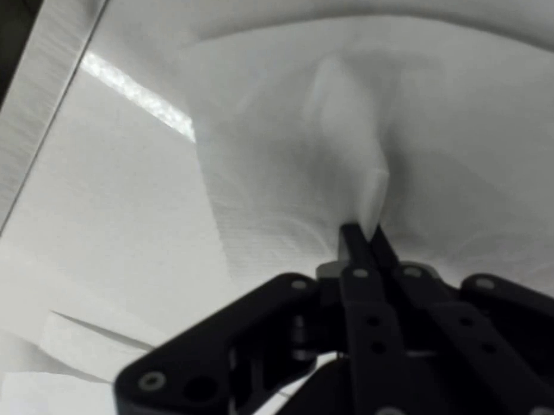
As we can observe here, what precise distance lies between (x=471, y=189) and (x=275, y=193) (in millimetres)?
74

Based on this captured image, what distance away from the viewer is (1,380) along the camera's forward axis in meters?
0.228

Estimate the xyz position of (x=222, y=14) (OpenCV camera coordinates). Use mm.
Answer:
(-18, -64, 144)

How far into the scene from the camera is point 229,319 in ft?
0.343

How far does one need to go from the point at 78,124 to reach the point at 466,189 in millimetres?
147

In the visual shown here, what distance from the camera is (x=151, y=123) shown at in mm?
162

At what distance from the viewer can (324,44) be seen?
0.145 metres

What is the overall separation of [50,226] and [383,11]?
0.154m

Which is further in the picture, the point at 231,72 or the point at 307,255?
the point at 307,255

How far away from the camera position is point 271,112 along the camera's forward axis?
0.514ft

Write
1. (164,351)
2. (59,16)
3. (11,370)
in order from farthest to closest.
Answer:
(11,370), (59,16), (164,351)

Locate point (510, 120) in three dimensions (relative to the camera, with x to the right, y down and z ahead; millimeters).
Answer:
(81, -30, 152)

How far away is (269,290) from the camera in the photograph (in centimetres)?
11.7

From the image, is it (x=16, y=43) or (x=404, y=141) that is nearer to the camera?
(x=404, y=141)

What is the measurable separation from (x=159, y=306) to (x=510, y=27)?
0.174 metres

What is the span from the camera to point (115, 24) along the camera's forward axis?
0.486ft

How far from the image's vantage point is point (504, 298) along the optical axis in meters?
0.113

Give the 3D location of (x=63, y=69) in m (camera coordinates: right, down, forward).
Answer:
(-0.074, -0.048, 0.153)

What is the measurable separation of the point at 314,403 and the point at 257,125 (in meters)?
0.103

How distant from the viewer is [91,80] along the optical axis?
6.16 inches

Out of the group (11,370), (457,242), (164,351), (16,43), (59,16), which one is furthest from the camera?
(16,43)

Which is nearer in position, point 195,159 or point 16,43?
point 195,159

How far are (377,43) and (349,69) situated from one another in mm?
12
